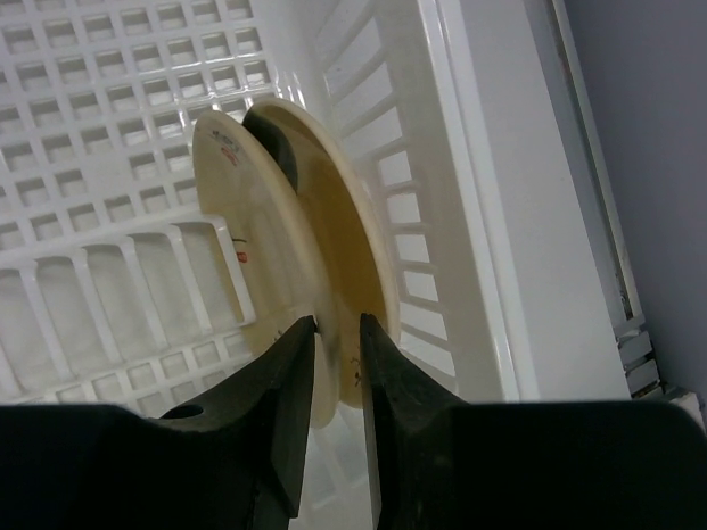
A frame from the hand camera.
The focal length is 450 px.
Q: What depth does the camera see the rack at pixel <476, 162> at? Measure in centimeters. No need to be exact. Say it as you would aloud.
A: seventeen centimetres
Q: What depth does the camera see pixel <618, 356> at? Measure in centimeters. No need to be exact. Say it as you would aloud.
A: thirty-eight centimetres
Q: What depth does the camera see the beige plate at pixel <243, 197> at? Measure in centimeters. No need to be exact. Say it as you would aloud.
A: nineteen centimetres
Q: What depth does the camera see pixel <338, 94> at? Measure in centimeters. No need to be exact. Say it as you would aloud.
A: twenty-five centimetres
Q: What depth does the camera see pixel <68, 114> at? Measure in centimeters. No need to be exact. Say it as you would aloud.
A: twenty-five centimetres
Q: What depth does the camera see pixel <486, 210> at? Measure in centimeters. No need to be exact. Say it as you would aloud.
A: seventeen centimetres
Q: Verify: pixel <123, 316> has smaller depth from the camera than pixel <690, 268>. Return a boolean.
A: true
